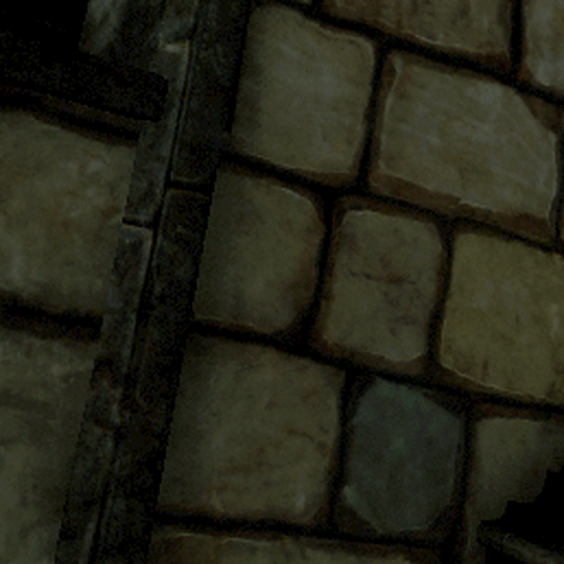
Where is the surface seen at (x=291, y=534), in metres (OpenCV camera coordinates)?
(0.00, 0.49, 1.45)

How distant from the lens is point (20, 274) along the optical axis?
120 cm

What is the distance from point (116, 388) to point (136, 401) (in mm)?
50

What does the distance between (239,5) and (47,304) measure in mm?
686

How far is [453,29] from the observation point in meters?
1.64

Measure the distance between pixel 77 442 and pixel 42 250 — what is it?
1.16 feet

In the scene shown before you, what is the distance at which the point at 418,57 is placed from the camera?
1.59m

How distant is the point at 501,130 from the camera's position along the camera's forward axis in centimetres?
170

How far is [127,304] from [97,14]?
565 mm

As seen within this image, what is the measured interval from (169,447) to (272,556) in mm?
305

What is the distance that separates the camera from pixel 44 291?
1228 millimetres

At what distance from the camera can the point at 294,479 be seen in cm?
145

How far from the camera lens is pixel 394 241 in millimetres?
1566

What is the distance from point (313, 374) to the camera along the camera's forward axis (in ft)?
4.87

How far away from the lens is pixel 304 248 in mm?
1464

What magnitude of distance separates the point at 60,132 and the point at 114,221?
0.64ft

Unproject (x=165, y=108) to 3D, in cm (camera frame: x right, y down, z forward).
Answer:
(-23, -34, 132)

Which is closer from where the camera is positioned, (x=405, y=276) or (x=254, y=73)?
(x=254, y=73)

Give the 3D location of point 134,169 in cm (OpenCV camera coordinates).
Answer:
(-28, -22, 129)
